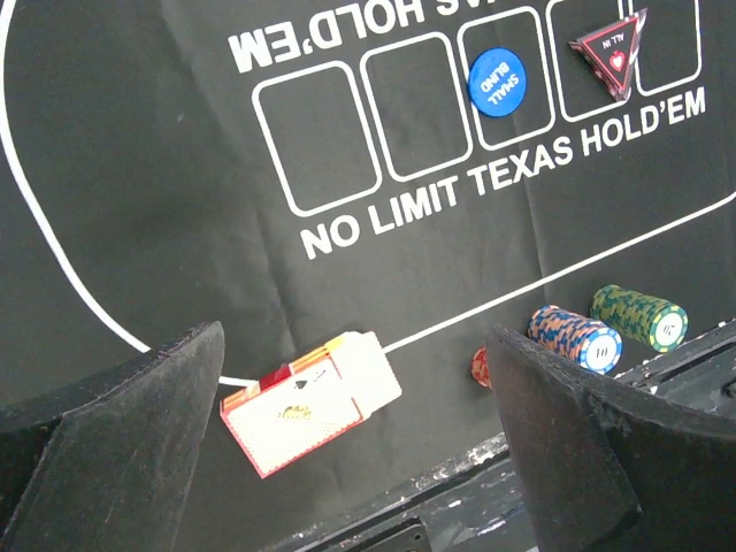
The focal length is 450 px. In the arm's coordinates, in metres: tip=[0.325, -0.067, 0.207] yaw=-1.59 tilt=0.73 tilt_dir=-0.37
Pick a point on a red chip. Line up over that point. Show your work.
Red chip: pixel (476, 367)
Going straight down, the gripper lands at: (278, 253)
Gap right in the image ≈ 0.167 m
Gap up in the image ≈ -0.105 m
Image right, in the arm's axes = (cos(yaw), sin(yaw)) = (cos(-1.59), sin(-1.59)) = (-0.019, -1.000)
Image up, in the arm's axes = (-sin(yaw), cos(yaw)) = (1.000, -0.019)
Move = gap right × image right + gap up × image up = 0.167 × (-0.019, -1.000) + (-0.105) × (1.000, -0.019) = (-0.108, -0.165) m
Goal = tip + move = (0.325, -0.067) + (-0.108, -0.165) = (0.217, -0.232) m
Length of the move = √((-0.108)² + (-0.165)²) = 0.197 m
Lined up before the move (within 0.02 m)? 0.197 ≥ 0.02, so no
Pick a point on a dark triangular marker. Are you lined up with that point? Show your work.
Dark triangular marker: pixel (610, 48)
Going straight down, the gripper lands at: (278, 253)
Gap right in the image ≈ 0.267 m
Gap up in the image ≈ 0.161 m
Image right, in the arm's axes = (cos(yaw), sin(yaw)) = (cos(-1.59), sin(-1.59)) = (-0.019, -1.000)
Image up, in the arm's axes = (-sin(yaw), cos(yaw)) = (1.000, -0.019)
Move = gap right × image right + gap up × image up = 0.267 × (-0.019, -1.000) + 0.161 × (1.000, -0.019) = (0.156, -0.270) m
Goal = tip + move = (0.325, -0.067) + (0.156, -0.270) = (0.481, -0.337) m
Length of the move = √(0.156² + (-0.270)²) = 0.312 m
Lined up (within 0.02 m)? 0.312 ≥ 0.02, so no
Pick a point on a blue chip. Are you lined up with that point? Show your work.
Blue chip: pixel (497, 83)
Going straight down, the gripper lands at: (278, 253)
Gap right in the image ≈ 0.169 m
Gap up in the image ≈ 0.128 m
Image right, in the arm's axes = (cos(yaw), sin(yaw)) = (cos(-1.59), sin(-1.59)) = (-0.019, -1.000)
Image up, in the arm's axes = (-sin(yaw), cos(yaw)) = (1.000, -0.019)
Move = gap right × image right + gap up × image up = 0.169 × (-0.019, -1.000) + 0.128 × (1.000, -0.019) = (0.125, -0.171) m
Goal = tip + move = (0.325, -0.067) + (0.125, -0.171) = (0.450, -0.238) m
Length of the move = √(0.125² + (-0.171)²) = 0.212 m
Lined up (within 0.02 m)? 0.212 ≥ 0.02, so no
